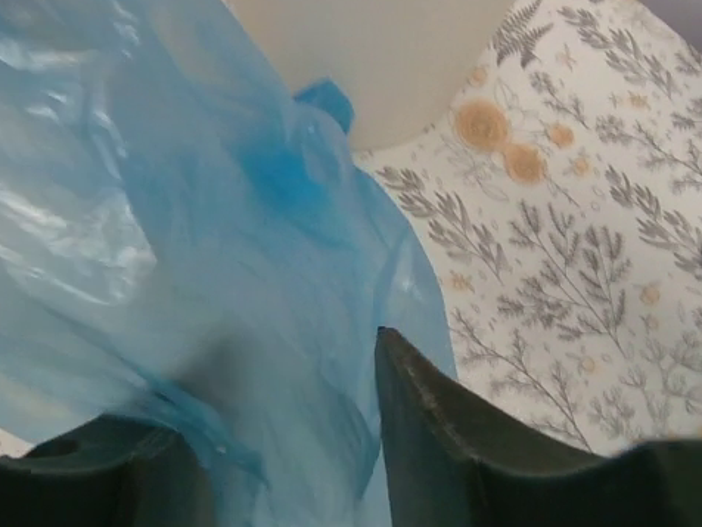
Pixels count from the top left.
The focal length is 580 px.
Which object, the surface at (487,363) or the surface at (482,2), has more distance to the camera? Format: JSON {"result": "surface at (487,363)"}
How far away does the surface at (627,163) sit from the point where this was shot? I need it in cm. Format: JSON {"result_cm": 42.5}
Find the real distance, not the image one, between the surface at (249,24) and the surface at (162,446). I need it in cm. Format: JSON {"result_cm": 29.8}
